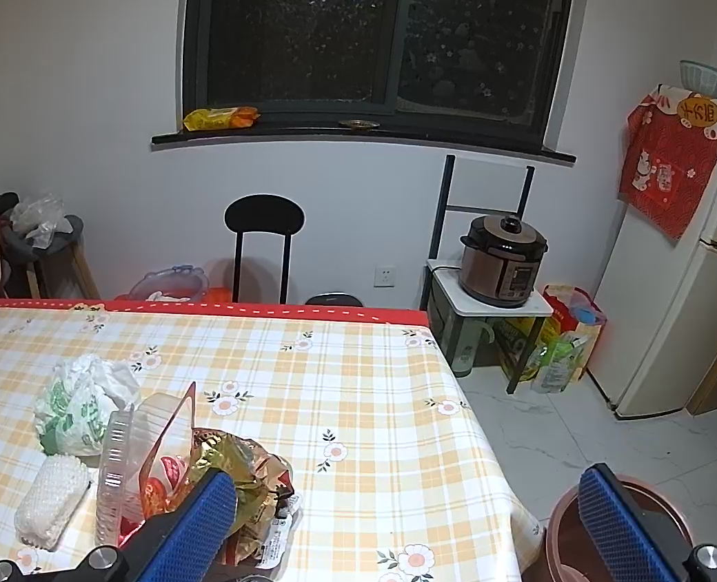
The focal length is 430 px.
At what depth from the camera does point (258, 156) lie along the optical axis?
4.576ft

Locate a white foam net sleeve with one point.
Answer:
(52, 499)

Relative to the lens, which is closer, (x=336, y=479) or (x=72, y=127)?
(x=336, y=479)

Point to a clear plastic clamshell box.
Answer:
(118,474)

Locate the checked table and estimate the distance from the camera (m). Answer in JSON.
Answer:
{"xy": [350, 384], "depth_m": 0.621}

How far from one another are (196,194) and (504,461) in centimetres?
145.0

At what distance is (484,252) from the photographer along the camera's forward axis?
1325 millimetres

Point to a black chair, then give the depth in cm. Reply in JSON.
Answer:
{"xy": [265, 214], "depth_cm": 122.1}

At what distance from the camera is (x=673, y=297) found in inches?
48.47

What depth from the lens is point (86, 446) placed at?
1.408 ft

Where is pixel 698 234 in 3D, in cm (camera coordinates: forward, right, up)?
(110.2, 114.6, 24.1)

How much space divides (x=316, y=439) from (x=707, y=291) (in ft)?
4.875

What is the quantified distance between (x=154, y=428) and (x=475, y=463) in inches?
14.29

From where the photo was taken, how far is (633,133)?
54.63 inches

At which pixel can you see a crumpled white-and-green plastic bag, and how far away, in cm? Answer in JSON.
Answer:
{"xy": [78, 406], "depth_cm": 44.4}

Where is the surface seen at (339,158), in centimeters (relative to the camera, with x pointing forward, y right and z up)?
(144.5, -7.3, 46.9)

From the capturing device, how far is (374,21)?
1306mm

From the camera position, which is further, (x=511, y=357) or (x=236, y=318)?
(x=511, y=357)

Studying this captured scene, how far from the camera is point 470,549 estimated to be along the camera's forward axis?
0.372 meters

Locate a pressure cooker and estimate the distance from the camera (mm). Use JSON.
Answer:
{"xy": [501, 262], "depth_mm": 1302}

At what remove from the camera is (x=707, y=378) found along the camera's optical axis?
1.446 m

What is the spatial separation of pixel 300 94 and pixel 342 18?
32.0 cm

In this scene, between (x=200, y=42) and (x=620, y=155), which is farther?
(x=620, y=155)
